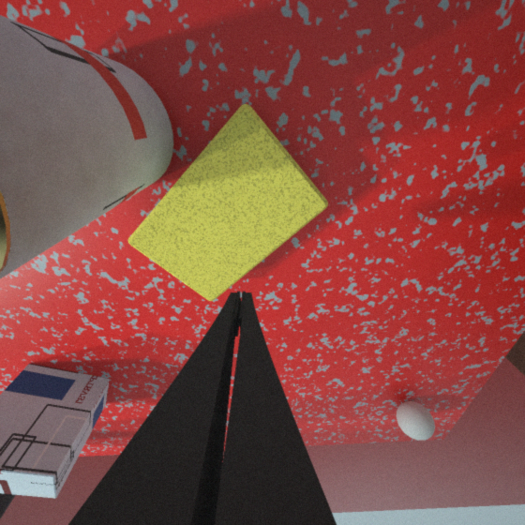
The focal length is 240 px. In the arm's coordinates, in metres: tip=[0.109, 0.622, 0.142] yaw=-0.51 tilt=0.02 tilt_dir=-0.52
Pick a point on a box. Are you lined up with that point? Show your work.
Box: at (46, 427)
Where the gripper would land: (245, 252)
Error right in the picture ~ -0.184 m
Error up in the picture ~ -0.166 m
Picture right, in the arm's axes = (cos(yaw), sin(yaw)) = (cos(-0.51), sin(-0.51)) = (0.873, -0.488)
Picture up, in the arm's axes = (-sin(yaw), cos(yaw)) = (0.488, 0.873)
Move = error right * picture right + error up * picture up = -0.184 * (0.873, -0.488) + (-0.166) * (0.488, 0.873) = (-0.242, -0.055) m
Target = tip + move = (0.109, 0.622) + (-0.242, -0.055) = (-0.133, 0.567) m
Length of the move = sqrt((-0.242)**2 + (-0.055)**2) = 0.248 m
Lined up (within 0.02 m)? 0.248 >= 0.02, so no
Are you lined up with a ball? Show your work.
Ball: at (415, 420)
Where the gripper would land: (245, 252)
Error right in the picture ~ 0.191 m
Error up in the picture ~ -0.223 m
Picture right, in the arm's axes = (cos(yaw), sin(yaw)) = (cos(-0.51), sin(-0.51)) = (0.873, -0.488)
Picture up, in the arm's axes = (-sin(yaw), cos(yaw)) = (0.488, 0.873)
Move = error right * picture right + error up * picture up = 0.191 * (0.873, -0.488) + (-0.223) * (0.488, 0.873) = (0.058, -0.288) m
Target = tip + move = (0.109, 0.622) + (0.058, -0.288) = (0.167, 0.334) m
Length of the move = sqrt(0.058**2 + (-0.288)**2) = 0.294 m
Lined up (within 0.02 m)? 0.294 >= 0.02, so no
